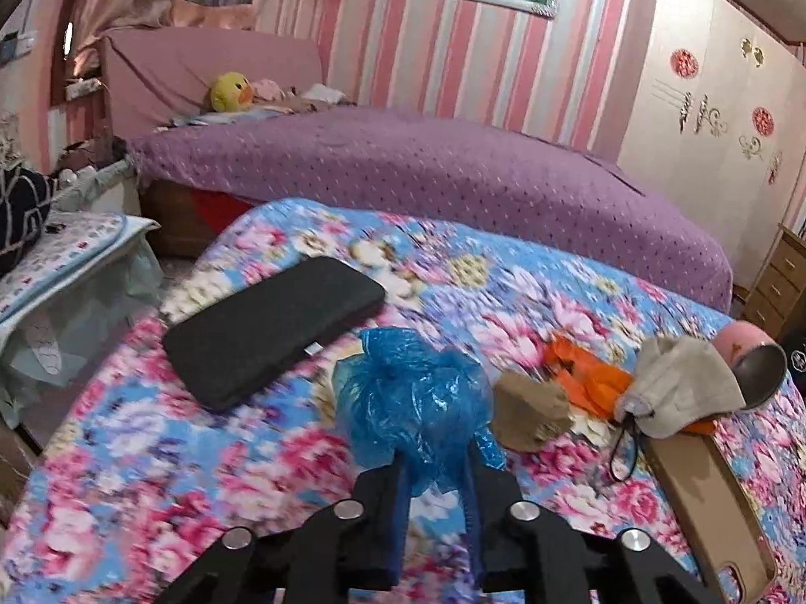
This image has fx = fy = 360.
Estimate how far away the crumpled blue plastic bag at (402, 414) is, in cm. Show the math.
True span: about 5.5 cm
Edge pixels: (340, 428), (492, 395)
Span in the image = sqrt((492 - 340)^2 + (428 - 395)^2) = 156 px
Depth = focal length * true span / span in the image = 360 * 5.5 / 156 = 12.7 cm
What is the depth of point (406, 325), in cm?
25.6
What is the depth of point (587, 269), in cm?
36.0
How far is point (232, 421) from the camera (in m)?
0.17
